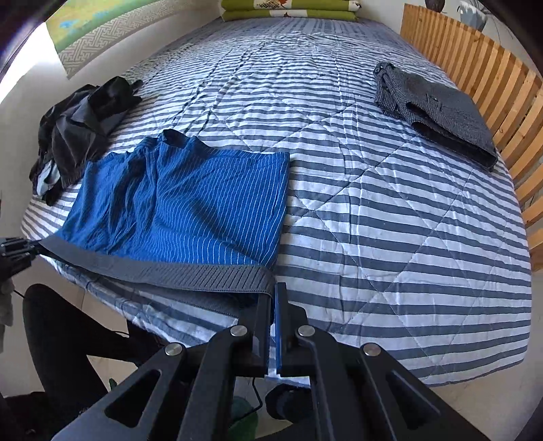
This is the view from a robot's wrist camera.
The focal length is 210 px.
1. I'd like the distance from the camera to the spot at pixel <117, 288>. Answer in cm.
Roughly 17.2cm
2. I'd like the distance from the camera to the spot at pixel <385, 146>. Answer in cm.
Roughly 21.2cm
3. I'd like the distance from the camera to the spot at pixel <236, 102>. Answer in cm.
Roughly 27.3cm
